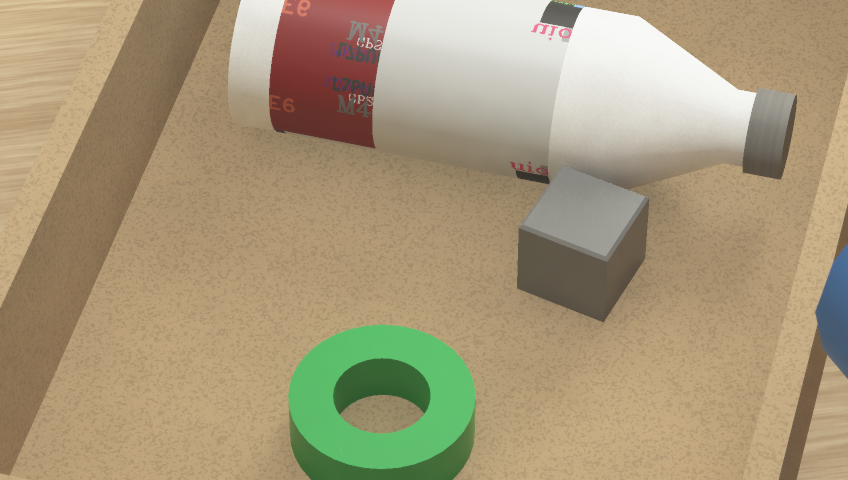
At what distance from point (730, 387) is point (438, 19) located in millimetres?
162

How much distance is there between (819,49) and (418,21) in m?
0.167

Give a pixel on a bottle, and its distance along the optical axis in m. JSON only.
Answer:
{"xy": [499, 88], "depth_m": 1.166}

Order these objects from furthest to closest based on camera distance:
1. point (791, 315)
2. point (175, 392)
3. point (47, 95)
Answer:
1. point (47, 95)
2. point (175, 392)
3. point (791, 315)

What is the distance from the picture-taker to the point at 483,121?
117.0 cm

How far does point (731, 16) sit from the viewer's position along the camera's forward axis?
4.153 feet

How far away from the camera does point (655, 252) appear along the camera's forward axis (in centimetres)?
118.7

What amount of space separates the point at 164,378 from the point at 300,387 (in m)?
0.054

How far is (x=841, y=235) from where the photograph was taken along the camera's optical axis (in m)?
1.105

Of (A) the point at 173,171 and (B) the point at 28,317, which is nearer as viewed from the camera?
(B) the point at 28,317

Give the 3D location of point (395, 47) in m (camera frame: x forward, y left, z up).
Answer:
(1.173, 0.010, 0.066)

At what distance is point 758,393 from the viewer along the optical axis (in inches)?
45.04

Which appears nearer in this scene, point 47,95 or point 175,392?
point 175,392

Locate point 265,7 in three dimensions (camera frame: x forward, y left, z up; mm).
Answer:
(1182, 55, 80)

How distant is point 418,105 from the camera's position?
1174 millimetres

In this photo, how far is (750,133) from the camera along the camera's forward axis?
1167 millimetres

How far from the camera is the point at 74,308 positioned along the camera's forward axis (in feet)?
3.800

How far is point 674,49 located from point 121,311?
8.28 inches
